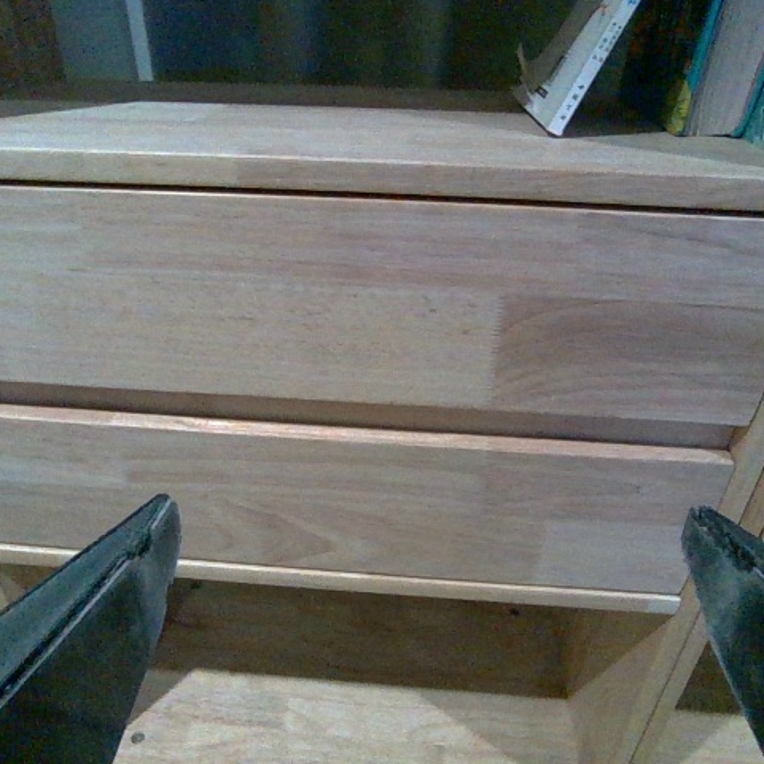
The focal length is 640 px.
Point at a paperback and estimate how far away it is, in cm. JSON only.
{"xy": [580, 66], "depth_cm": 38.4}
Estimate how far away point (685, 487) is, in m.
0.427
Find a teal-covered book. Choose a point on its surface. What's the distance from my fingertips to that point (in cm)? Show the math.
Where the fingertips would meet: at (429, 524), depth: about 10.2 cm
Teal-covered book: at (756, 67), depth: about 38.4 cm
Forward = object depth - fingertip depth = 38.4 - 10.2 = 28.2 cm
Right of the fingertips: about 22.5 cm
Down from the fingertips: about -21.8 cm
Straight-line distance = sqrt(forward^2 + right^2 + down^2) = sqrt(28.2^2 + 22.5^2 + (-21.8)^2) = 42.2 cm
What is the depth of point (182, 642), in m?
0.839
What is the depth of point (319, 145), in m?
0.363
